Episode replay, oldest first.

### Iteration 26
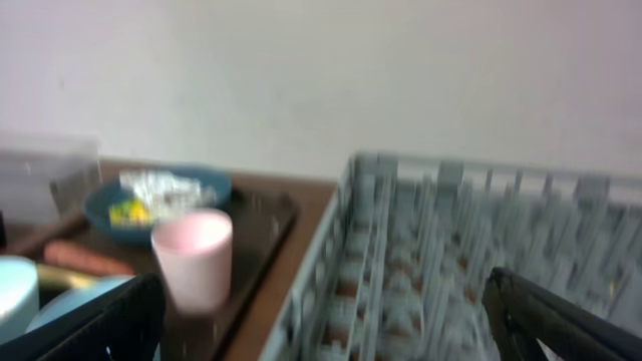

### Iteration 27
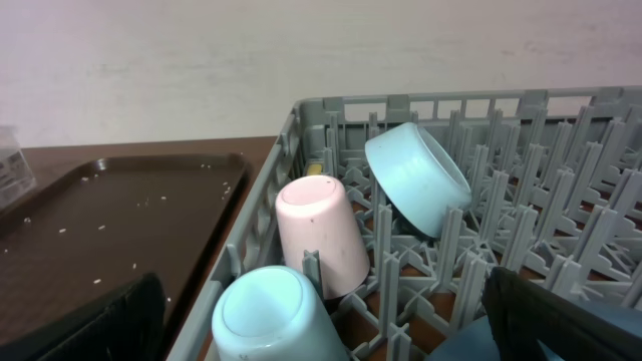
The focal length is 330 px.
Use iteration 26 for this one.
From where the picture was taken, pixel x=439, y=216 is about 50.1 centimeters away.
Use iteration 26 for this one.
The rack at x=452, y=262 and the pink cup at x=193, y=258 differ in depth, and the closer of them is the pink cup.
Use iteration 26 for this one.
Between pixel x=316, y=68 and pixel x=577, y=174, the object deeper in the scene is pixel x=316, y=68.
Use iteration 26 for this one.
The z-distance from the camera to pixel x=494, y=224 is 47.9 centimeters.
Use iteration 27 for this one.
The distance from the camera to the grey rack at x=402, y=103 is 47.3 centimeters.
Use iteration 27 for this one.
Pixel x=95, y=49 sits 56.5 centimeters from the camera.
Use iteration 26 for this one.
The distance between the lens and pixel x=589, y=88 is 50.4 centimeters.
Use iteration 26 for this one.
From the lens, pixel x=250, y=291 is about 35.6 centimeters away.
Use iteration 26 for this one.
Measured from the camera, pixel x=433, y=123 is 56.8 centimeters away.
